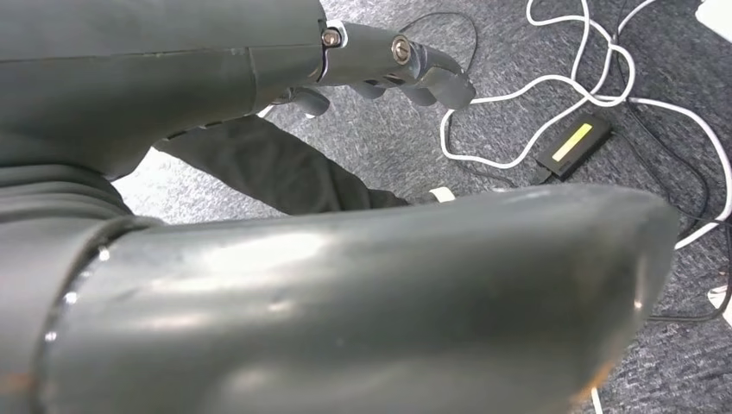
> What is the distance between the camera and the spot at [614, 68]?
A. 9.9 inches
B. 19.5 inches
B
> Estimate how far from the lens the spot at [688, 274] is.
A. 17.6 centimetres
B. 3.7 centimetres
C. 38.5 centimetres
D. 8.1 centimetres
C
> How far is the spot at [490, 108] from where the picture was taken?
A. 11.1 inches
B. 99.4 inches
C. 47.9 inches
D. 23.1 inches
D
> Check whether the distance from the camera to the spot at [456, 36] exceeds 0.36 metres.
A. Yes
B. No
A
